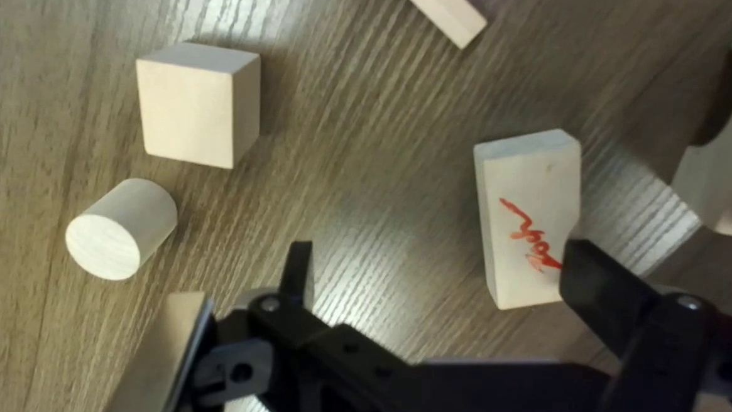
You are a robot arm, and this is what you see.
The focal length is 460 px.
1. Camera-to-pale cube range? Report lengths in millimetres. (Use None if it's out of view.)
Approximately 136 millimetres.
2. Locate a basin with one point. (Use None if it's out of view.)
None
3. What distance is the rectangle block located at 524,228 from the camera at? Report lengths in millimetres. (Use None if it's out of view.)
It's 151 millimetres away.
